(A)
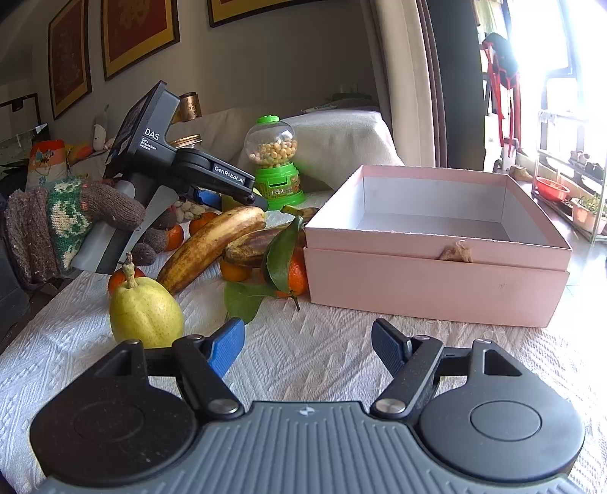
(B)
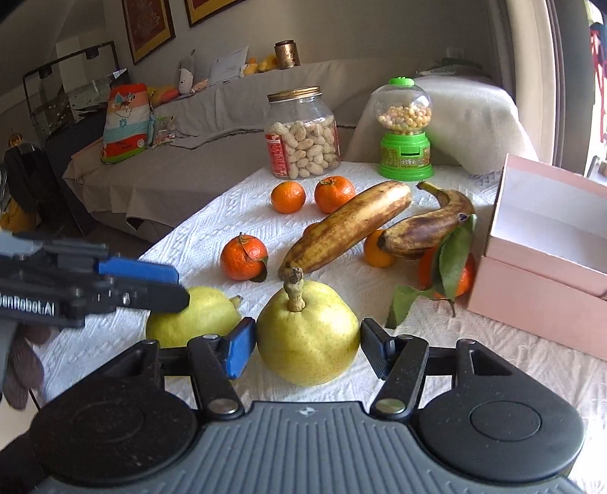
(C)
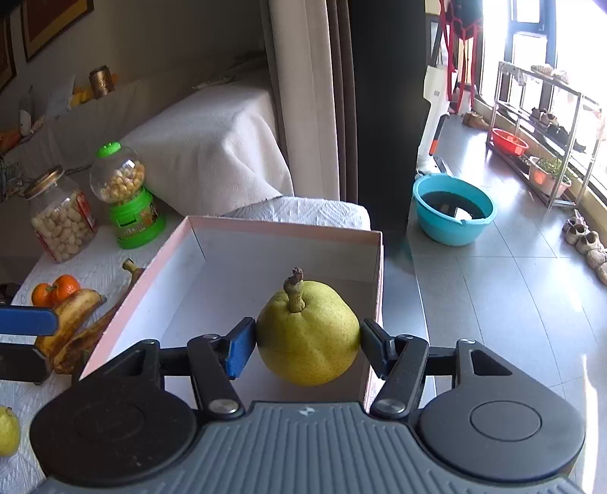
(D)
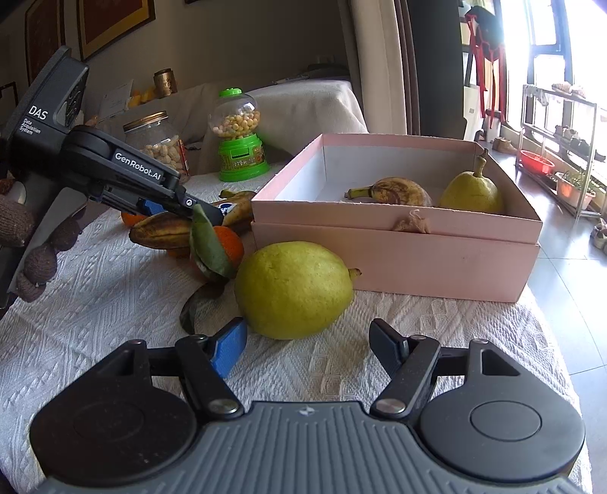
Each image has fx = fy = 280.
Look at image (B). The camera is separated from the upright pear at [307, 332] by 11.7 centimeters.
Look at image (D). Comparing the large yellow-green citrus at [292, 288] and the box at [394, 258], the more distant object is the box.
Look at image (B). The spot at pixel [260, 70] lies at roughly 124.0 centimeters from the camera.
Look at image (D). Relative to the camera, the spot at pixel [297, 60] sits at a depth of 108.3 centimeters.
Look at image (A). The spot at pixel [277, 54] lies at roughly 112.1 centimeters from the camera.
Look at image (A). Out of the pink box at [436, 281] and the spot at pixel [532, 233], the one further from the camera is the spot at pixel [532, 233].
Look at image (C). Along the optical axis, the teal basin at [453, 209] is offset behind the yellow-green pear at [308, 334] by 109.7 centimeters.
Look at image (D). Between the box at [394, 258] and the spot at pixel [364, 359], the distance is 6.8 centimeters.
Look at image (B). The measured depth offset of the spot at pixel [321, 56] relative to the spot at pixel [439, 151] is 76.8 centimeters.
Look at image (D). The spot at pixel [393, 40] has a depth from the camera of 46.2 centimeters.
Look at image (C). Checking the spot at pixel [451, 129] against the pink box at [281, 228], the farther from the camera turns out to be the spot at pixel [451, 129].
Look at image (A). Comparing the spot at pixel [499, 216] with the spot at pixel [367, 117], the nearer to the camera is the spot at pixel [499, 216].
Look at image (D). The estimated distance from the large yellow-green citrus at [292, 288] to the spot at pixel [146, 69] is 174.4 centimeters.
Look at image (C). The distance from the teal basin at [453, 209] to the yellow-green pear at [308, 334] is 132.6 centimeters.
